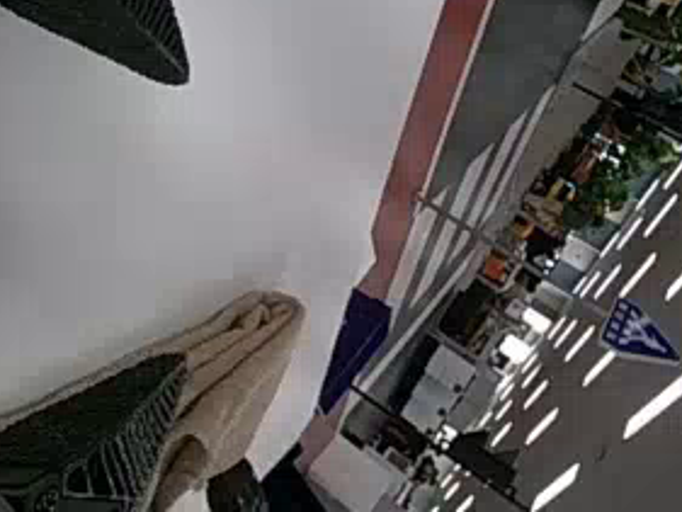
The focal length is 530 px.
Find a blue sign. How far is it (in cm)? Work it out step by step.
Position in the image: (632, 336)
Endpoints: (607, 318), (678, 359)
Size in pixels = sqrt((678 - 607)**2 + (359 - 318)**2) = 82 px
Actual size ~ 48.0 cm
Depth = focal length * actual size / size in pixels = 530 * 48.0 / 82 = 310.2 cm
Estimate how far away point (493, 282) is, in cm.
925.1
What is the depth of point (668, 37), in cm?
765.3
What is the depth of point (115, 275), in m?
0.305
